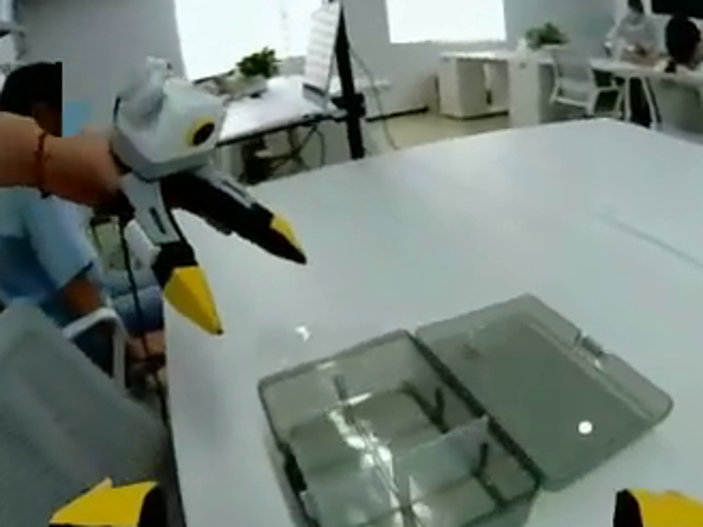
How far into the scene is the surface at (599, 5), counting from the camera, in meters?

approximately 5.088 m

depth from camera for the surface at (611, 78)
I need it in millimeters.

approximately 2914 mm

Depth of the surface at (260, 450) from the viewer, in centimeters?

approximately 29.8 cm

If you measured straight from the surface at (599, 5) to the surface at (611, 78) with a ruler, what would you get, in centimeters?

approximately 352.4 cm

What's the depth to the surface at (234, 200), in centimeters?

approximately 37.0 cm

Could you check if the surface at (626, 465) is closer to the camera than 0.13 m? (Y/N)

N

